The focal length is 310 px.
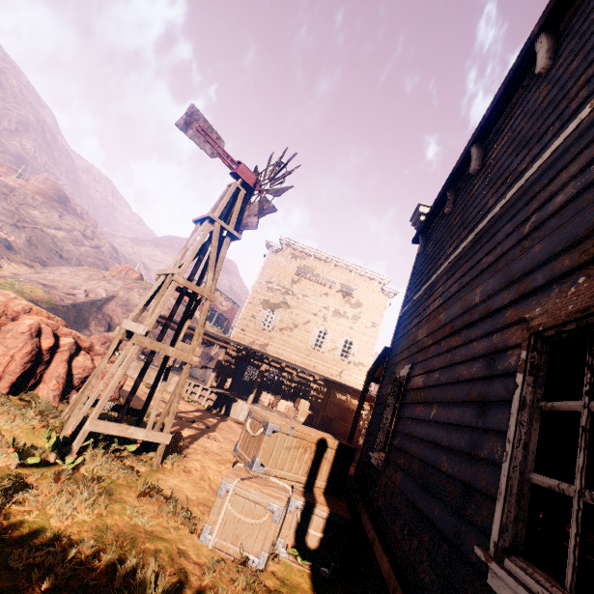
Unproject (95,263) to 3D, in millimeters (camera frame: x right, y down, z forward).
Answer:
(-41695, -6930, 64066)

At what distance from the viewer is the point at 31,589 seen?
9.14 feet

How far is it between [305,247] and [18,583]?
2217 centimetres

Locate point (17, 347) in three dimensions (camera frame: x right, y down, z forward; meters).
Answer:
(-6.22, 1.12, 6.88)

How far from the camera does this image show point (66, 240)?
6094 centimetres

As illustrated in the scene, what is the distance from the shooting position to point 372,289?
23.8m

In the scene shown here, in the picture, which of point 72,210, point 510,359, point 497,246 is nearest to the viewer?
point 510,359

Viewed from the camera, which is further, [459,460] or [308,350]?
[308,350]

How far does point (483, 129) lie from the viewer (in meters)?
4.98

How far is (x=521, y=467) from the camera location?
6.15 feet

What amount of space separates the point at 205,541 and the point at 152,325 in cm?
384

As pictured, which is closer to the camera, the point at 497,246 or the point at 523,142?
the point at 497,246

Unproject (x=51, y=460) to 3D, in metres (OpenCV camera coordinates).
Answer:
(-3.91, 2.61, 4.90)

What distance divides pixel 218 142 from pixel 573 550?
8.72 meters

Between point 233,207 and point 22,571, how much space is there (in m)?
7.36

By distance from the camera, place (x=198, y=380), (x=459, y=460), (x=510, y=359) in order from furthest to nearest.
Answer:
(x=198, y=380) > (x=459, y=460) > (x=510, y=359)

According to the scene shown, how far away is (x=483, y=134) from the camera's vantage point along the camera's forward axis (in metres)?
5.07

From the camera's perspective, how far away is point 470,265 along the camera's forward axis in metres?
3.92

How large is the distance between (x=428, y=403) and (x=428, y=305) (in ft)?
6.80

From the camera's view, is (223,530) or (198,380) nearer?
(223,530)

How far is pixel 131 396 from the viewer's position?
6519 millimetres

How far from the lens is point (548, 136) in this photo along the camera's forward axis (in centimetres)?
299

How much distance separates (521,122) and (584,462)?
13.4 ft
